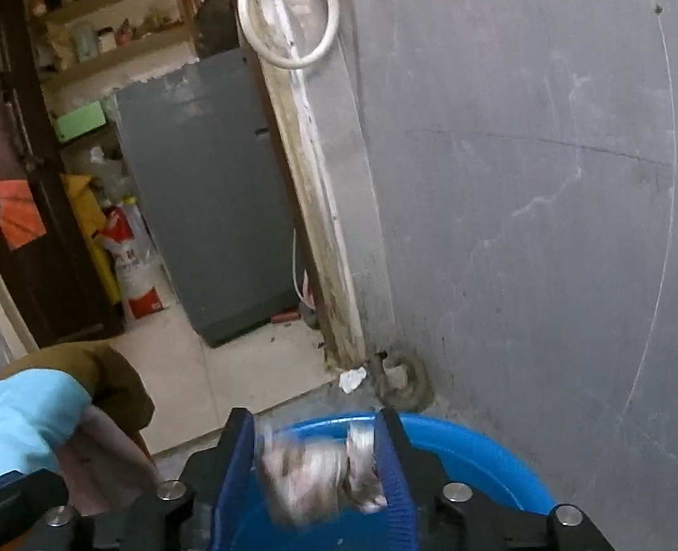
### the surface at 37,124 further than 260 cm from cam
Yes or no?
No

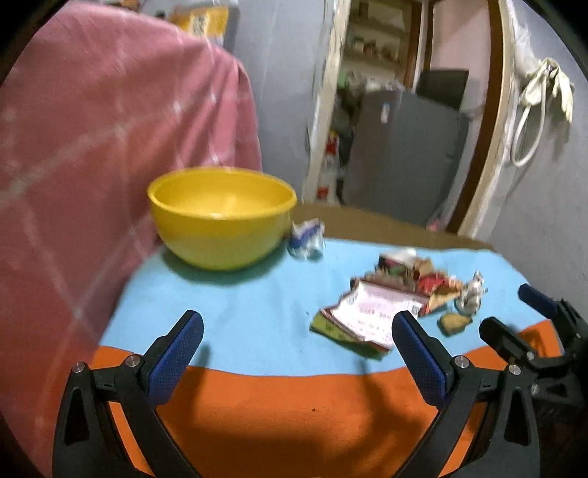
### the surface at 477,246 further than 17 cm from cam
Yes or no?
Yes

